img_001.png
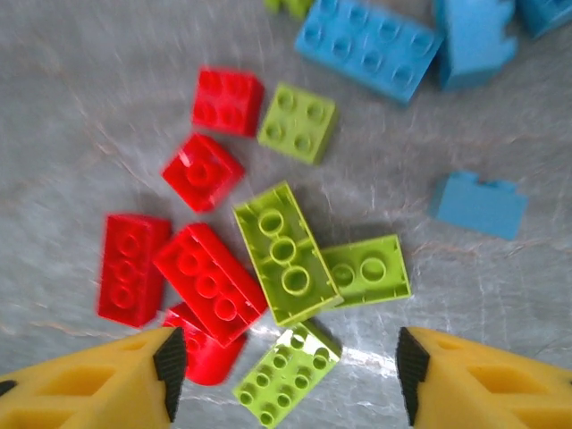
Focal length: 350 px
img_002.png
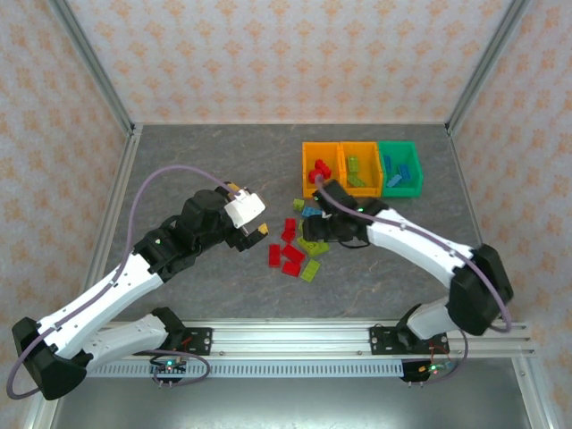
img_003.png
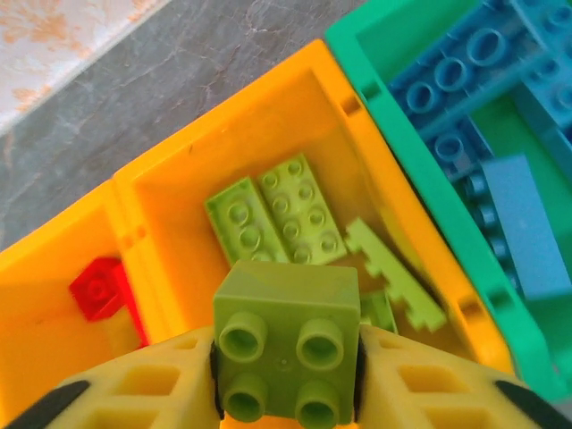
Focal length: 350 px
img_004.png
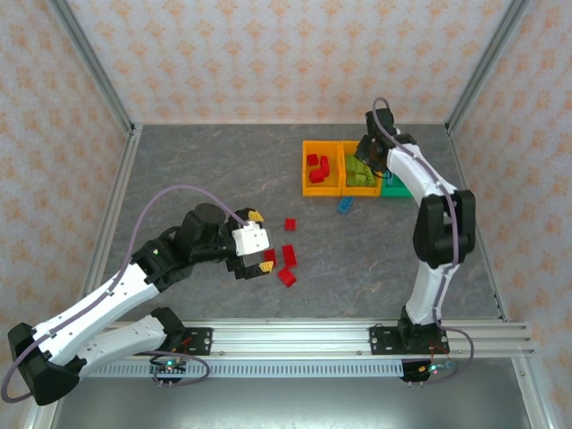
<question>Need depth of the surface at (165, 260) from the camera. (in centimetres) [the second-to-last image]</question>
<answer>~16.1 cm</answer>
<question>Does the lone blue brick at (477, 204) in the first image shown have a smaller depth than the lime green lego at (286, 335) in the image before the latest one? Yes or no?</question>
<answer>no</answer>
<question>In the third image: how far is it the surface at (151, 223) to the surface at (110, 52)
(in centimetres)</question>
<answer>~20.1 cm</answer>
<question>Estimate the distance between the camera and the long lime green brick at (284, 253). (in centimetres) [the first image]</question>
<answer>~17.5 cm</answer>
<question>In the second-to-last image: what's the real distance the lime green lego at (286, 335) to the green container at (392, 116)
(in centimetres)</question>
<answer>~9.5 cm</answer>
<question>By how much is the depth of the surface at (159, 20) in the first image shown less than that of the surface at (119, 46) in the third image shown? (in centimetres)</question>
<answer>7.3 cm</answer>
